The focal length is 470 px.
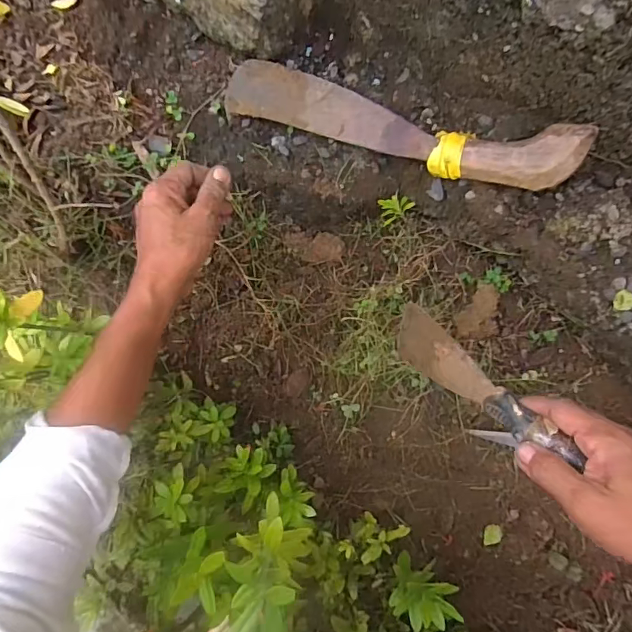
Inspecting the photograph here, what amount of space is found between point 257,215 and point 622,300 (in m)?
0.351

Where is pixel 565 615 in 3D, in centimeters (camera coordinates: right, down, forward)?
(25.5, 30.6, 48.1)

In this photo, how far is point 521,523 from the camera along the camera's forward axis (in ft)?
1.612

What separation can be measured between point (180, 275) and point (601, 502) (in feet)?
1.036

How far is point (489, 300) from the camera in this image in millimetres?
472

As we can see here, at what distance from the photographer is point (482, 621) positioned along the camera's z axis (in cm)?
47.8

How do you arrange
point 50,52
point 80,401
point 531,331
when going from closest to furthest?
point 80,401 → point 531,331 → point 50,52

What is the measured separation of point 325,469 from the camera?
49.4 cm

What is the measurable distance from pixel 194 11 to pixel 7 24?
0.261 metres

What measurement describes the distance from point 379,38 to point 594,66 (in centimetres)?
18.2

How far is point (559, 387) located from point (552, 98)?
0.284 meters

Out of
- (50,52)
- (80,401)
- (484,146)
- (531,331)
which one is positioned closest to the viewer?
(80,401)

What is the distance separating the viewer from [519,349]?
49.2 centimetres

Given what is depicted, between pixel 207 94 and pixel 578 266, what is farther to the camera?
pixel 207 94

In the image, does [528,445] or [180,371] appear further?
[180,371]

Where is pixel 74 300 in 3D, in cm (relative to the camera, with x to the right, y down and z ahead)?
(-27.1, -1.8, 52.7)

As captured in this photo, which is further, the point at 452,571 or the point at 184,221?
the point at 452,571

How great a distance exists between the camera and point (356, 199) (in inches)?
18.08

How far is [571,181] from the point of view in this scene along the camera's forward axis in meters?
0.376

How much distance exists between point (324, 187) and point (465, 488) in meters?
0.343

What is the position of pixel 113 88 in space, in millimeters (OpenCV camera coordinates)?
(-221, -249, 515)

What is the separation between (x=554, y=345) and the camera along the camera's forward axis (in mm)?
481

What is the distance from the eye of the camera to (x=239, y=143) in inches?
18.41
